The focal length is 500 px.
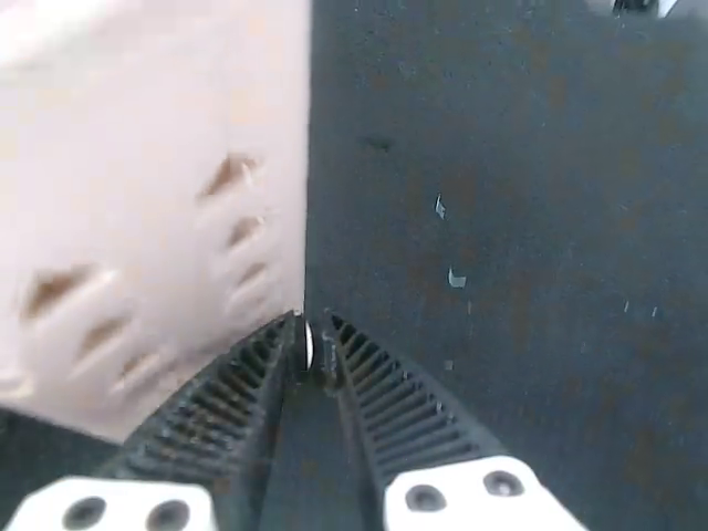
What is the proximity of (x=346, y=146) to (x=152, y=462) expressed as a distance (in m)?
0.18

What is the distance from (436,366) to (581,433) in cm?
5.5

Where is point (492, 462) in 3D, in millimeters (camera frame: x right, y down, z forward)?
(23, 33, 81)

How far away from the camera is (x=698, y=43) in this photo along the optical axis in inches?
11.02

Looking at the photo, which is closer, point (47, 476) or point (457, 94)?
point (47, 476)

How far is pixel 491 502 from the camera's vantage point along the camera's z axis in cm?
7.4

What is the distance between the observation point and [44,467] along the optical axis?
0.554ft

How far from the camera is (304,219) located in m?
0.22

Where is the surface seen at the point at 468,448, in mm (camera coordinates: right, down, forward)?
(21, 33, 87)

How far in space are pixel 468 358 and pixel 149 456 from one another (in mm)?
134

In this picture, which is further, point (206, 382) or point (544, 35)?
point (544, 35)

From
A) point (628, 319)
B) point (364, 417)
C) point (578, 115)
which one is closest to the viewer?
point (364, 417)

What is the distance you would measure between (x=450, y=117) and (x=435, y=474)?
0.20 metres

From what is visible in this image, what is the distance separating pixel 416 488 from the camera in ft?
0.25

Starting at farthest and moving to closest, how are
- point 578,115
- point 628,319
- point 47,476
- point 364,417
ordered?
1. point 578,115
2. point 628,319
3. point 47,476
4. point 364,417

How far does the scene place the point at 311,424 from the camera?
0.18 meters

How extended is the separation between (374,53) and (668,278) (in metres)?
0.18

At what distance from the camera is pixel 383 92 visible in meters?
0.25

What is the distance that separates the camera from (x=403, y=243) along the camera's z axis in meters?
0.21

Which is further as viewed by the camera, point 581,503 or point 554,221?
point 554,221

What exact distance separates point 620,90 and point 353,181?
15.2 centimetres

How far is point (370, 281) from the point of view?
0.20 metres

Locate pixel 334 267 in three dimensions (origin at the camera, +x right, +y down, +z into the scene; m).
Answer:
(-0.005, 0.004, 0.207)
